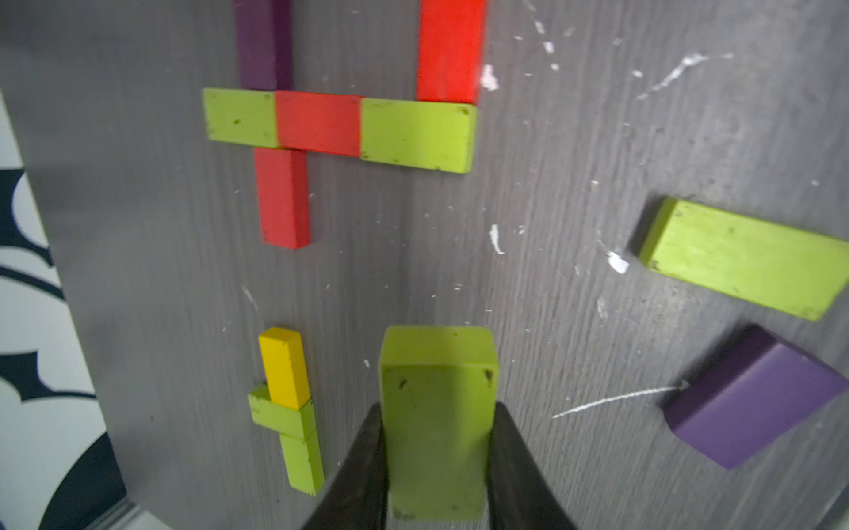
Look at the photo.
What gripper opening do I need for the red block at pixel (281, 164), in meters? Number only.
0.032
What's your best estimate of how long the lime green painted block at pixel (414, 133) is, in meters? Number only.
0.060
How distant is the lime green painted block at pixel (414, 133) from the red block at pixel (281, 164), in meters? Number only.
0.091
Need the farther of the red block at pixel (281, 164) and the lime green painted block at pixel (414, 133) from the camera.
red block
